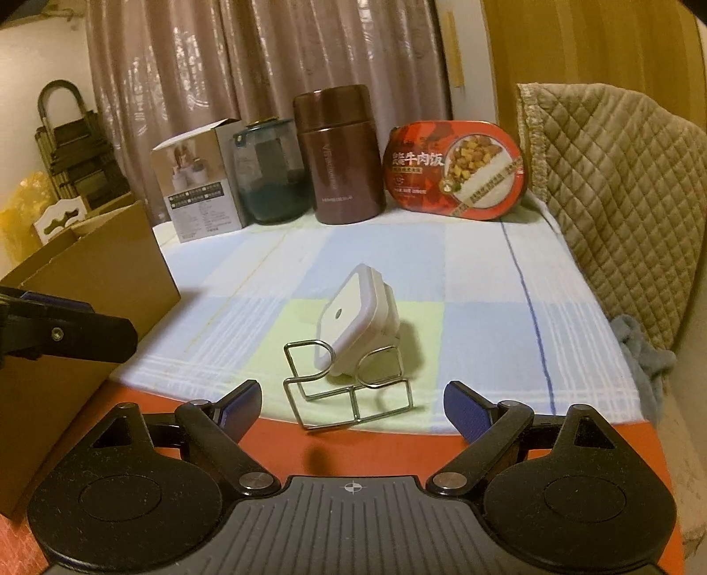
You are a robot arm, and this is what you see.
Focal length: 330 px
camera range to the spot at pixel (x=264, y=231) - 49.0 cm.
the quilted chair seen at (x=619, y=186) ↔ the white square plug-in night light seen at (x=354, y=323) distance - 49.8 cm.
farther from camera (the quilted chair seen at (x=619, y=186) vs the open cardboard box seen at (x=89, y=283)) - The quilted chair.
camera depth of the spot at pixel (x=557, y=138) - 37.2 cm.
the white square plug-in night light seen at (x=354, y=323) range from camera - 19.3 cm.
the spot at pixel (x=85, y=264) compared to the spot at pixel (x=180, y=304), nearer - The spot at pixel (x=85, y=264).
